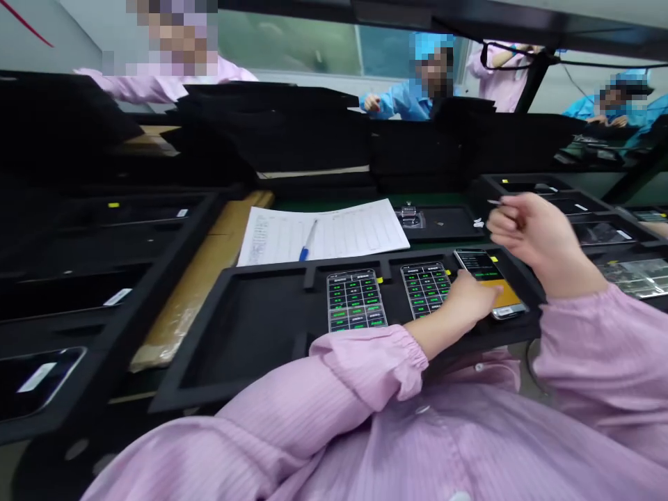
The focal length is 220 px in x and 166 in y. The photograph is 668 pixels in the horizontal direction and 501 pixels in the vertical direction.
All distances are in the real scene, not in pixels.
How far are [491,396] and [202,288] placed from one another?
0.441 metres

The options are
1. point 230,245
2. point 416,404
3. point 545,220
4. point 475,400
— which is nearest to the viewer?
point 545,220

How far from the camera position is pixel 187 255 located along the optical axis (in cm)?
48.5

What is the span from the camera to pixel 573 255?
5.45 inches

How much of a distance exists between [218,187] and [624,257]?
0.802 meters

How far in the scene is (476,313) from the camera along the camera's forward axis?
19.3 cm

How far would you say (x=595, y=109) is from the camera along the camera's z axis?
84.6 cm

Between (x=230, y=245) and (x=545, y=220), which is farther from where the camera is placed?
(x=230, y=245)

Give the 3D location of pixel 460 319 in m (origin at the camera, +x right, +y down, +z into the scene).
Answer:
(0.118, 0.092, 0.192)

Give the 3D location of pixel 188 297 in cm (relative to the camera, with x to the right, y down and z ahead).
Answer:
(-19.1, 9.0, 42.7)

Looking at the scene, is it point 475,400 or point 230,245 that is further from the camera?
point 230,245

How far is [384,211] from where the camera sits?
0.496 meters

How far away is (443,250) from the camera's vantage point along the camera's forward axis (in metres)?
0.369

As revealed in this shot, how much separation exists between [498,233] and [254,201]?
557 millimetres

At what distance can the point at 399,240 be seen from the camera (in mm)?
417

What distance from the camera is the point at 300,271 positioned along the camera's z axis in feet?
1.356

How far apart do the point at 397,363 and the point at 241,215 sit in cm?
51.8

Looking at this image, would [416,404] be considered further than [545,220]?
Yes

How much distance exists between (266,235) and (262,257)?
0.219 feet

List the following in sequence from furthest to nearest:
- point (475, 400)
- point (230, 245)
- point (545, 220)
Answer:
point (230, 245) → point (475, 400) → point (545, 220)

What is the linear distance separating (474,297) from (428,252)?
0.603ft

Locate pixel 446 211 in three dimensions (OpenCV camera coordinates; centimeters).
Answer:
(26.5, -13.0, 49.6)

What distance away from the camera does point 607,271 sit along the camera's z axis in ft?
0.670
